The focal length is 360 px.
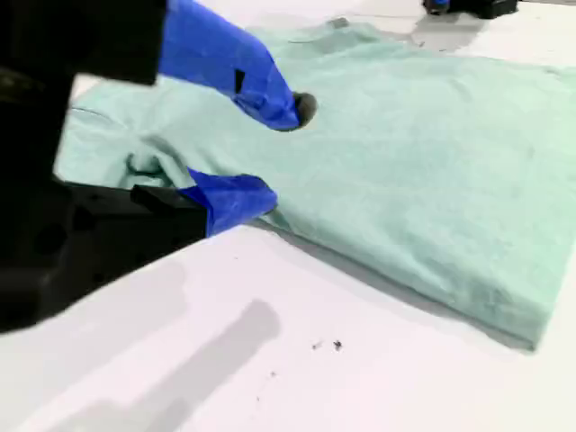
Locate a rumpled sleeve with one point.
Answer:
(134, 161)

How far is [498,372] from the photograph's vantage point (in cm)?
13.3
